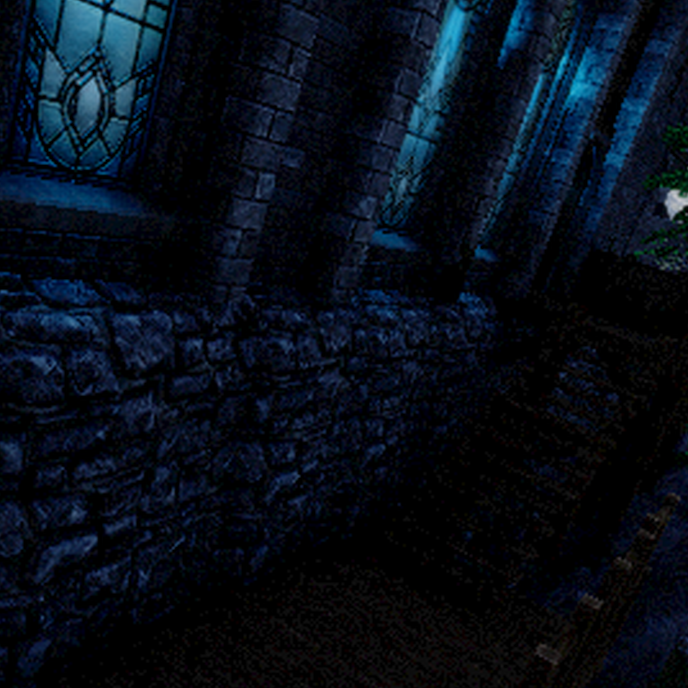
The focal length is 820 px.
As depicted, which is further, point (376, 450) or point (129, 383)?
point (376, 450)

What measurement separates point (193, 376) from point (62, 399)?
1501mm

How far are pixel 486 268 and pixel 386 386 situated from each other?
12.3 ft

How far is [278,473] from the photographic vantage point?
8.41 meters

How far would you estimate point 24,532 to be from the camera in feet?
18.3

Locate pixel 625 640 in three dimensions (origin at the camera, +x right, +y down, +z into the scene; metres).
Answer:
(5.85, 6.28, 16.95)

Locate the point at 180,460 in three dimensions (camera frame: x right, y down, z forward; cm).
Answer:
(-145, 106, 710)

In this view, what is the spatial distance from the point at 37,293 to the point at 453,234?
666cm

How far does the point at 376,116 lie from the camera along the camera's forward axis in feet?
27.7

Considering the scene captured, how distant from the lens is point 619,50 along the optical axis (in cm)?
1336

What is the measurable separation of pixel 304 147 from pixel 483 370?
6.35 metres

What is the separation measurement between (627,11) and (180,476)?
1007 cm

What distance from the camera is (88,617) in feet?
20.7

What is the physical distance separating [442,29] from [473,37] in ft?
2.69

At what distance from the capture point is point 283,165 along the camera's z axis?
7918 millimetres

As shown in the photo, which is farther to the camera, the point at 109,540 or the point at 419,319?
the point at 419,319

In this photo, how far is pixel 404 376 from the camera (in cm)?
1048

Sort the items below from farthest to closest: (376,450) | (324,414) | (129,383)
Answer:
(376,450) → (324,414) → (129,383)

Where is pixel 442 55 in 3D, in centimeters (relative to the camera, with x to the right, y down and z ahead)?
(107, -316, 986)

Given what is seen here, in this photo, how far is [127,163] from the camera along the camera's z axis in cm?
634

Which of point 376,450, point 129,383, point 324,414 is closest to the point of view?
point 129,383

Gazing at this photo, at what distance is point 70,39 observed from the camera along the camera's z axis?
5.57 meters
